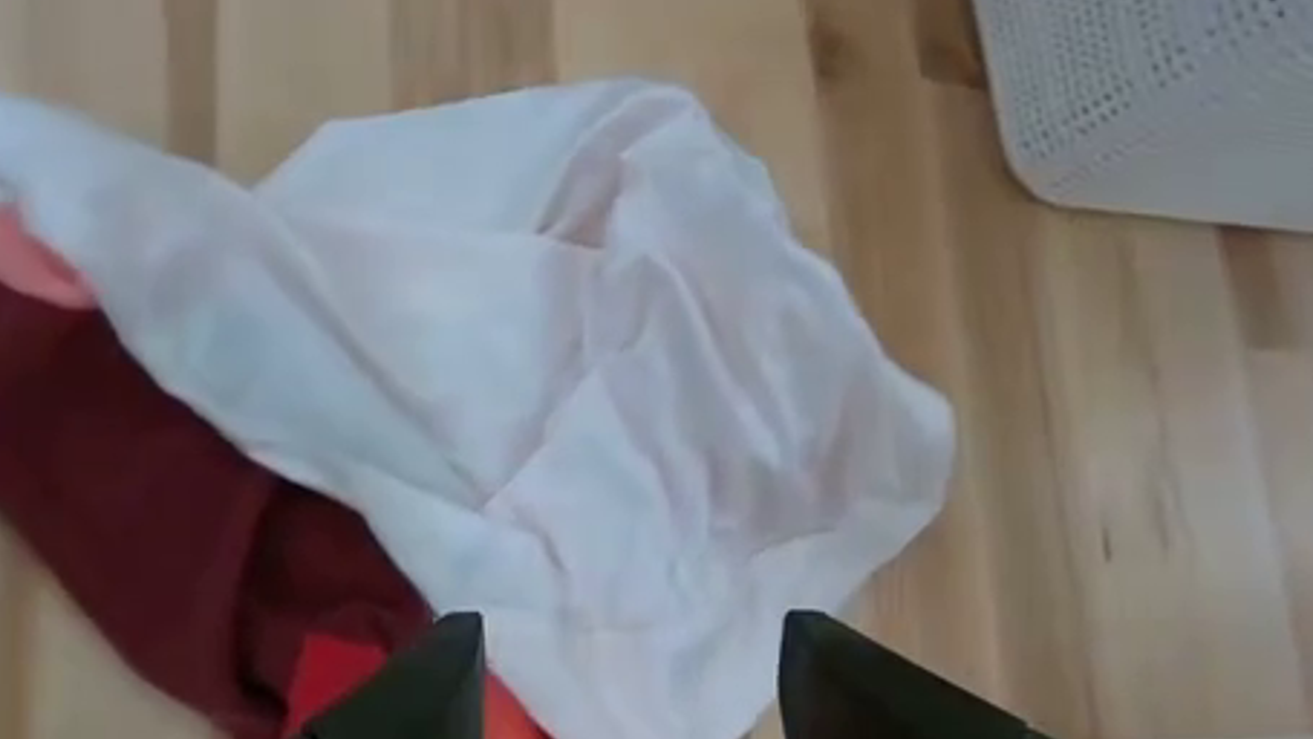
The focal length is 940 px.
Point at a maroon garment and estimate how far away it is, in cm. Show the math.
Location: (214, 564)
Endpoints: (64, 584), (196, 416)
Size in the image = sqrt((196 - 64)^2 + (584 - 416)^2) = 214 px
Real size: about 4.3 cm
Distance = focal length * real size / size in the image = 940 * 4.3 / 214 = 18.9 cm
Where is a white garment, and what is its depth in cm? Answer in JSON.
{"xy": [509, 327], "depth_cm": 22.6}
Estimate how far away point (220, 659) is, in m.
0.18
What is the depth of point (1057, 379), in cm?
30.5
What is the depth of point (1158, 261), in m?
0.33
